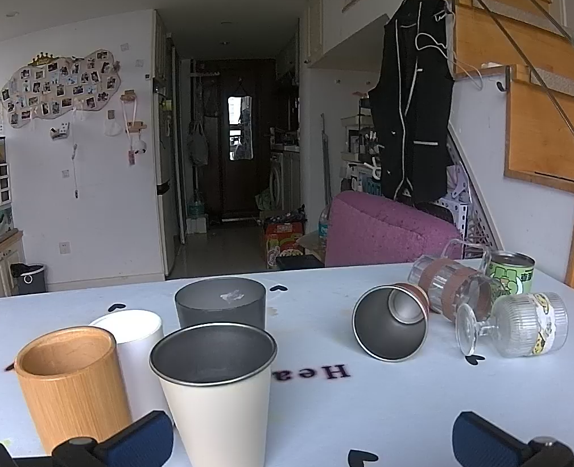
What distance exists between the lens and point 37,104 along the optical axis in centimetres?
254.1

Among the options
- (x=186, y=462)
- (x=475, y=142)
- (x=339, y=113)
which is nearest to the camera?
(x=186, y=462)

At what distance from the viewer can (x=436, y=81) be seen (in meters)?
1.07

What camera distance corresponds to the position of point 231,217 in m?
4.70

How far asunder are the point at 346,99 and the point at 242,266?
1422 mm

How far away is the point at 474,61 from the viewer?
38.70 inches

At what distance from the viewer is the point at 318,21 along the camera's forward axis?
2331 millimetres

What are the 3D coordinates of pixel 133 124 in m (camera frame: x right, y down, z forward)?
(-1.030, -0.770, 2.706)

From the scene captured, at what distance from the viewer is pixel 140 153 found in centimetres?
275.4

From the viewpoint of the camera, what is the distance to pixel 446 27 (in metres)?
1.00

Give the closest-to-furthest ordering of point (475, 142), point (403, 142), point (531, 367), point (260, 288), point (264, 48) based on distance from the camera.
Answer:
point (260, 288), point (531, 367), point (475, 142), point (403, 142), point (264, 48)

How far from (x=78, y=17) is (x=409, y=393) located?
9.937 ft

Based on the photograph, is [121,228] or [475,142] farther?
[121,228]

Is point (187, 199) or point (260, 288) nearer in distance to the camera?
point (260, 288)

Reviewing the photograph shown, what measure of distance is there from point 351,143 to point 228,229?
229.5cm

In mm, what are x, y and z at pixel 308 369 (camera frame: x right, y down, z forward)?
(22, 140, 421)

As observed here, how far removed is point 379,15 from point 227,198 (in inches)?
132.93

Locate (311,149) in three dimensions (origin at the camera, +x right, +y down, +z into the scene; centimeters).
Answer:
(16.3, -58.7, 292.1)

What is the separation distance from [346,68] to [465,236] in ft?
6.20

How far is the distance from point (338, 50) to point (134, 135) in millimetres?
1443

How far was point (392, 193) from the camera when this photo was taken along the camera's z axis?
1371 mm

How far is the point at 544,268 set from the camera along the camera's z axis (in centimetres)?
72.7

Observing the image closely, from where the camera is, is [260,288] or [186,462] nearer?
[186,462]
